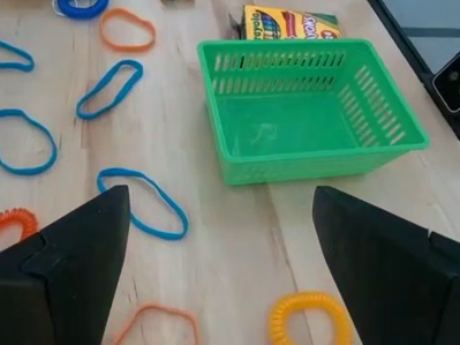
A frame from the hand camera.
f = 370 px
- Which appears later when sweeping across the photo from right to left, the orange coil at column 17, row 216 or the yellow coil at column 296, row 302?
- The orange coil.
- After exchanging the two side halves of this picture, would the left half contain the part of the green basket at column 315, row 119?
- Yes.
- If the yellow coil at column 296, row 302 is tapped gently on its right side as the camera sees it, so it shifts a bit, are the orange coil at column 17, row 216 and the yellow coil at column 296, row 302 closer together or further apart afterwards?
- Closer together.
